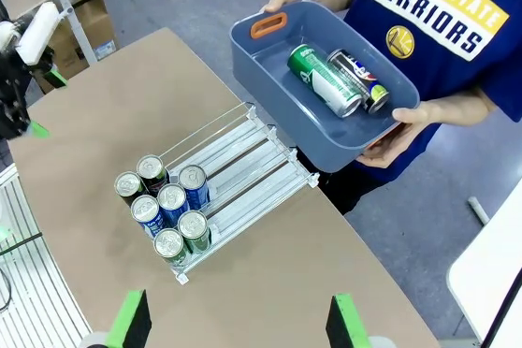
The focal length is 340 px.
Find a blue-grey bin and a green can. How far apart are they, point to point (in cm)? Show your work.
Blue-grey bin: at (326, 32), depth ≈ 55.1 cm
Green can: at (193, 225), depth ≈ 58.0 cm
Offset in the image plane ≈ 43.1 cm
Depth offset = 58.0 − 55.1 = 2.9 cm
Distance = √(offset in the image plane² + depth offset²) = √(43.1² + 2.9²) = 43.2 cm
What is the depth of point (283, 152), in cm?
78.0
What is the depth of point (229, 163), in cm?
77.5
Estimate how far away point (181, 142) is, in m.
0.79
